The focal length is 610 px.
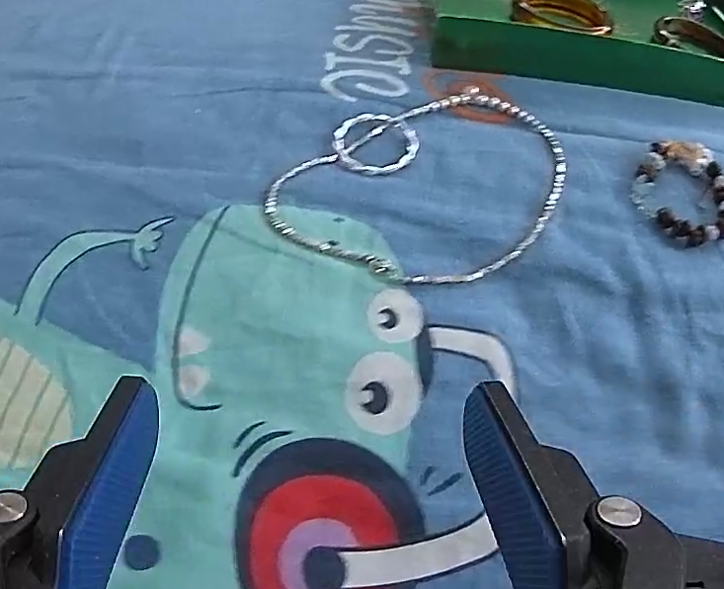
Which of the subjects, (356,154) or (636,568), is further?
(356,154)

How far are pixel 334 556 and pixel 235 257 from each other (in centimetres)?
12.8

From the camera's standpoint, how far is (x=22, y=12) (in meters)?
0.395

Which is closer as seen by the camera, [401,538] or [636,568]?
[636,568]

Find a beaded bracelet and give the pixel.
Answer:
(688, 204)

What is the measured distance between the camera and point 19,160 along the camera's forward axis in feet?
0.926

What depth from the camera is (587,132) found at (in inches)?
12.18

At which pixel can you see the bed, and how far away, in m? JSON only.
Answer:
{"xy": [99, 31], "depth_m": 0.365}

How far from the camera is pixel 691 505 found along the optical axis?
7.62 inches

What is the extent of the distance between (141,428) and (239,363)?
116mm

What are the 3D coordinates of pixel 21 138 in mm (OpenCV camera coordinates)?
(-189, -83, 292)

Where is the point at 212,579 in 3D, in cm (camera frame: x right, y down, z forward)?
(-4.5, 9.3, 17.6)

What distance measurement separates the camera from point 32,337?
0.223 meters

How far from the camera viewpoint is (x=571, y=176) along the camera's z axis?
0.944 feet

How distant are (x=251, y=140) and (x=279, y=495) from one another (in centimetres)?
17.6

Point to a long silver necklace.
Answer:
(420,194)

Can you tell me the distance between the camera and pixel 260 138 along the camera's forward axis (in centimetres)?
29.4

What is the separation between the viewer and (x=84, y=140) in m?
0.291

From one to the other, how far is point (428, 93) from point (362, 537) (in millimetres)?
233

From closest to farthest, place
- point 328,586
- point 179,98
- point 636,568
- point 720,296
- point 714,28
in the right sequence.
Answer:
point 636,568 → point 328,586 → point 720,296 → point 179,98 → point 714,28
